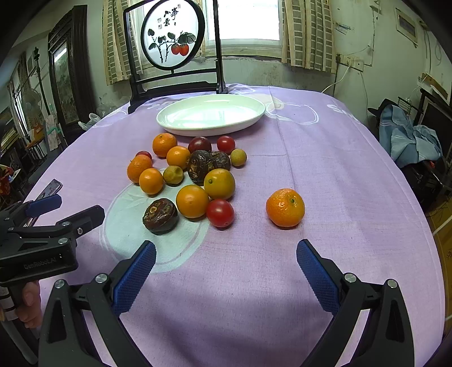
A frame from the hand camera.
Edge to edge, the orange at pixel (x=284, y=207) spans forty millimetres.
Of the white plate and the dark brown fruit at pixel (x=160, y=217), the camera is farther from the white plate.
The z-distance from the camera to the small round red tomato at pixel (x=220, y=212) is one hundred seventy-six millimetres.
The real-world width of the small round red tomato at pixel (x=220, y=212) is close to twenty-nine millimetres.
